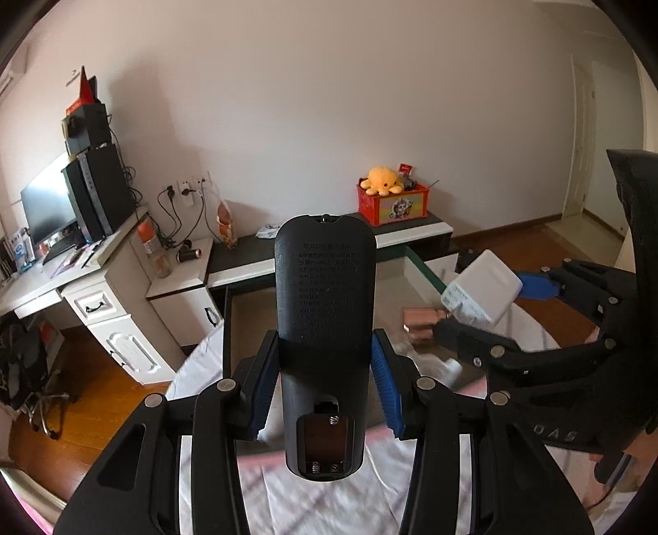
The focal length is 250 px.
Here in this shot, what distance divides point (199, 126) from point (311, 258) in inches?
46.10

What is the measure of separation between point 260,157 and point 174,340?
38.40 inches

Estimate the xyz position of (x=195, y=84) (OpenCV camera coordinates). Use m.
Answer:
(-0.564, -0.827, 0.796)

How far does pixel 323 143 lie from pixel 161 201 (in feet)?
2.778

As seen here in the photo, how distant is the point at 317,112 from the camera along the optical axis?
3.351 ft

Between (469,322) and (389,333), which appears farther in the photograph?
(389,333)

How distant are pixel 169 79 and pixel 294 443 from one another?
4.341 ft

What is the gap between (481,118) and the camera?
118.9 centimetres

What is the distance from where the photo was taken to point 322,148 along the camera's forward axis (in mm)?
1128

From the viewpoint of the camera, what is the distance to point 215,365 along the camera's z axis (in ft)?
0.971

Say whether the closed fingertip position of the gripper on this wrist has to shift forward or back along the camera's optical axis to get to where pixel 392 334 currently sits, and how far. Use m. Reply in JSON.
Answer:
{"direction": "forward", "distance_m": 0.180}

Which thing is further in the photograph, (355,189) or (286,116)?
(355,189)

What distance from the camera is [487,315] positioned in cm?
11.7

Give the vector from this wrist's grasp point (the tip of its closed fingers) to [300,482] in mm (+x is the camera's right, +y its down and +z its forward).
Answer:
(-20, 164, 46)

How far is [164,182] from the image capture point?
0.997m

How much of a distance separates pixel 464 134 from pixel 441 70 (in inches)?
17.14

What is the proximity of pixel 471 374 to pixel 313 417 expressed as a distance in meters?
0.180

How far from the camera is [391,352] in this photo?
9.6cm

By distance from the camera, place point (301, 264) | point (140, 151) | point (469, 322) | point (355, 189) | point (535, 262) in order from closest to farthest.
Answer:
point (301, 264)
point (469, 322)
point (140, 151)
point (355, 189)
point (535, 262)

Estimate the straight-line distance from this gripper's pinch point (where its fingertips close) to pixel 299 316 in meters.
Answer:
0.030

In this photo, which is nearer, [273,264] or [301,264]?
[301,264]

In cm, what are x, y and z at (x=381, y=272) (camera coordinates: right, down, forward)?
(9.2, 0.2, 38.6)

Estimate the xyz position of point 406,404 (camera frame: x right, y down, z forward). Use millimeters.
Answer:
(27, 42, 70)

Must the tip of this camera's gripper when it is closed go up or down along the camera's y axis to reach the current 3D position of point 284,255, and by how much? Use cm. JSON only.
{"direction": "up", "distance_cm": 4.1}

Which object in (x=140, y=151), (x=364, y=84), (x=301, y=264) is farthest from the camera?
(x=364, y=84)

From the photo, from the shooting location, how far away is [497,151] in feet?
4.406

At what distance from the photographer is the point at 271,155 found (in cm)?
108.6
